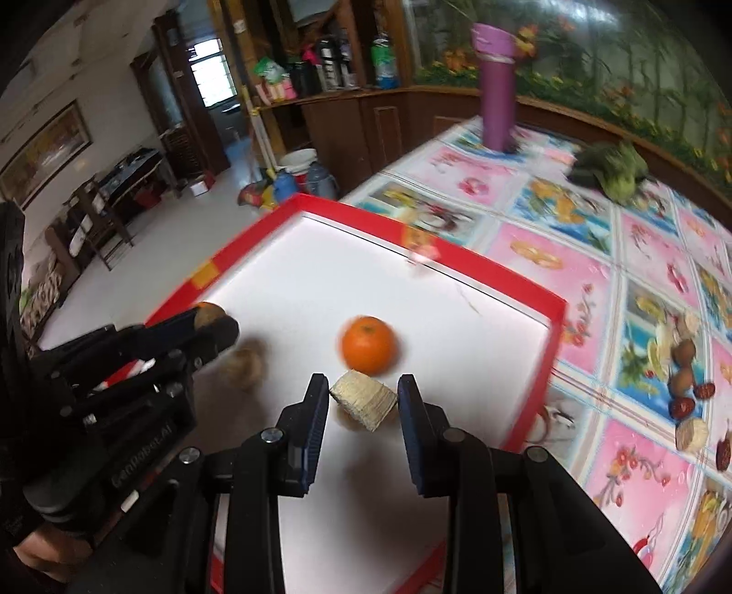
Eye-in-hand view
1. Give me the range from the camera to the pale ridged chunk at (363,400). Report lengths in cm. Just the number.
10.7
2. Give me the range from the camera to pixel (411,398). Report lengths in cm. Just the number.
9.8
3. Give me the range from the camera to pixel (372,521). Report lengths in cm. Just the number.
11.1
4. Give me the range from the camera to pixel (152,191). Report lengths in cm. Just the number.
267.4
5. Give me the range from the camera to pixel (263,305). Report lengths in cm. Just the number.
20.8
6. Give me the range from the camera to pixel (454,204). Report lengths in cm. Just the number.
27.5
